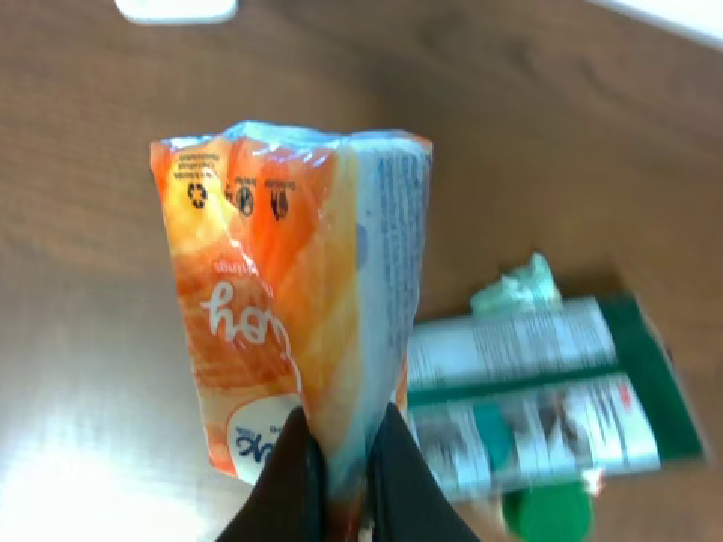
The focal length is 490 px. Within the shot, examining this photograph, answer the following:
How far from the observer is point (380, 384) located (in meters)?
0.081

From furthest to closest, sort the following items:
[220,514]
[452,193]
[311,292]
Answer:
1. [452,193]
2. [220,514]
3. [311,292]

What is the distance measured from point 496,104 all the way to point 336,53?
156 millimetres

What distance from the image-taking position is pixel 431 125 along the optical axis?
0.443m

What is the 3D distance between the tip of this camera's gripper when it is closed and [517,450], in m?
0.322

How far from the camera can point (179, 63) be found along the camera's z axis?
0.383 meters

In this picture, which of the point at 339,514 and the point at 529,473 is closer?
the point at 339,514

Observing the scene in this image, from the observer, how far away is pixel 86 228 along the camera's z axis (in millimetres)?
361

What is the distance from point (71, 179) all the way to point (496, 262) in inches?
14.33

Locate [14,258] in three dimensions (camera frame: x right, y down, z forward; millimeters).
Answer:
(-258, -10, 347)

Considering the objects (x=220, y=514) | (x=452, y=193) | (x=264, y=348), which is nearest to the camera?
(x=264, y=348)

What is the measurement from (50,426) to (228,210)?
0.358 metres

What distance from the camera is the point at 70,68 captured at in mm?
360

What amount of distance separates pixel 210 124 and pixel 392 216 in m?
0.352

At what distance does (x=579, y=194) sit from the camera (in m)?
0.485

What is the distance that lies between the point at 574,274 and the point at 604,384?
0.119m

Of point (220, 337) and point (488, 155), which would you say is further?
point (488, 155)

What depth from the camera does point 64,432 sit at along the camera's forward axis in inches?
13.94

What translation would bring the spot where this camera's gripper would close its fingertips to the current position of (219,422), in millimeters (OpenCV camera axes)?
(-27, 0, 14)

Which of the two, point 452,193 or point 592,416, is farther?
point 452,193

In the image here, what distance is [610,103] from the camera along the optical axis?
49.8 centimetres

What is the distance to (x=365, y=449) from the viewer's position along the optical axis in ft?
0.258

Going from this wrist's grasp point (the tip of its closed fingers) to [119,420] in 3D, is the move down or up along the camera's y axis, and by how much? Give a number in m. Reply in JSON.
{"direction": "down", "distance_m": 0.081}

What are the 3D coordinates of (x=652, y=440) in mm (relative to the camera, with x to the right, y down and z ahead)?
(224, 131, 386)

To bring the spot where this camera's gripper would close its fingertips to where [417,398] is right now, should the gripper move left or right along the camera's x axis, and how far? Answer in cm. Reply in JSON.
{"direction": "right", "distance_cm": 5.0}

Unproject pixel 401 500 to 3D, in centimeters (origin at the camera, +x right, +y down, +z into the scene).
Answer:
(0.5, 2.8, 6.1)

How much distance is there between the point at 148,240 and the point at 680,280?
1.695 ft
